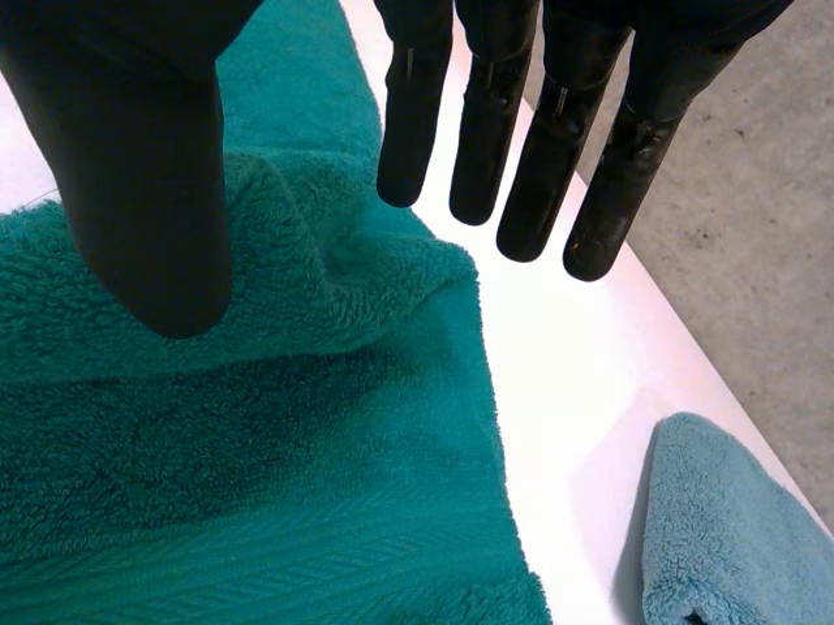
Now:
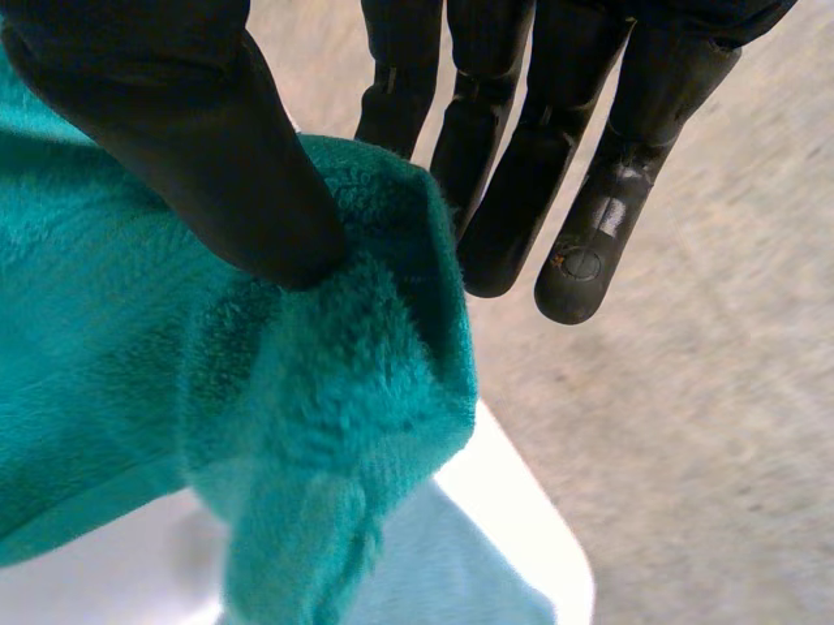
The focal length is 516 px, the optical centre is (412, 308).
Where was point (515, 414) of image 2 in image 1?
[774, 408]
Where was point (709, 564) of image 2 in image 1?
out of view
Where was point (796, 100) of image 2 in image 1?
out of view
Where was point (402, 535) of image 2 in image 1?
[769, 520]
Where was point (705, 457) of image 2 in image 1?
out of view
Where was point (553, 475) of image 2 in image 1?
[822, 481]
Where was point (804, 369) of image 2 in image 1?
out of view
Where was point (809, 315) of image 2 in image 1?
out of view
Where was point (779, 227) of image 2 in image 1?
out of view
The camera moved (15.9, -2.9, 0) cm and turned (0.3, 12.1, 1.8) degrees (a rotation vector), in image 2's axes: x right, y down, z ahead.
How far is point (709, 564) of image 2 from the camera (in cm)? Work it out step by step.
In image 1: out of view, so can't triangulate
Depth ≈ 60.7 cm
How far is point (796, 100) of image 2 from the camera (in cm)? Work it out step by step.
In image 1: out of view, so can't triangulate
Depth ≈ 49.1 cm
